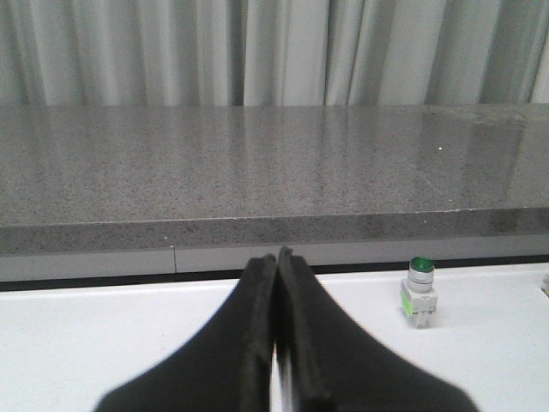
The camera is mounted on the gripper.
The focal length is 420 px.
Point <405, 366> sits 7 cm from the camera.
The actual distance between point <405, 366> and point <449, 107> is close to 117 cm.
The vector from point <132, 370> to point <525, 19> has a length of 124 cm.
